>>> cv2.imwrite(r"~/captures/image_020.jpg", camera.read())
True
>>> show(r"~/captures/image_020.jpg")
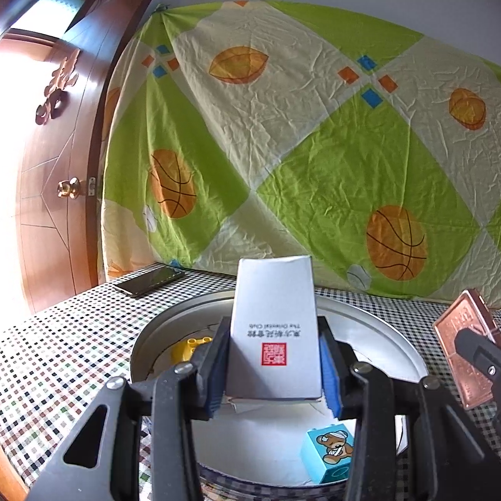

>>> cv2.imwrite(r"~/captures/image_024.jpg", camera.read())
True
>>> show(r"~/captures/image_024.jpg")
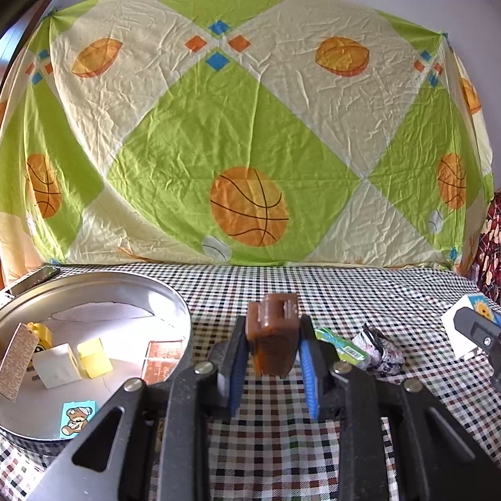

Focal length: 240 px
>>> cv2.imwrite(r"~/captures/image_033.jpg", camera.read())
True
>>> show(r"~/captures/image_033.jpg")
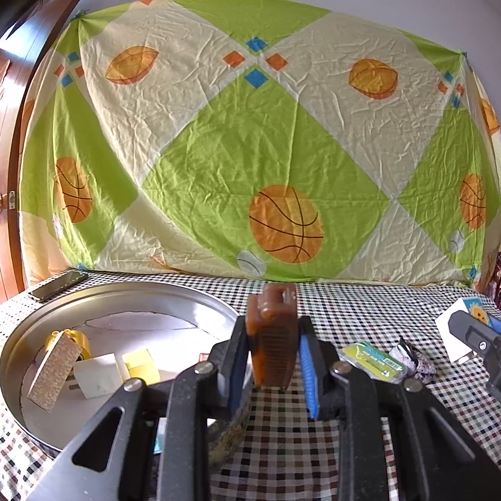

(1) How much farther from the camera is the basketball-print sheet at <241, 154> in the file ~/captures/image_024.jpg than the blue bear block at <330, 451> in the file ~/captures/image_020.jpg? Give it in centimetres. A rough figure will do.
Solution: 29
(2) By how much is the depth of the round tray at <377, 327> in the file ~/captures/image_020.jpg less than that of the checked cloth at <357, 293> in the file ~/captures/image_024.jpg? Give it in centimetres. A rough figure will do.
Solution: 16
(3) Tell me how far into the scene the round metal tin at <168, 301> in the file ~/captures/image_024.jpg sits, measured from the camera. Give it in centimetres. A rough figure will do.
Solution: 26
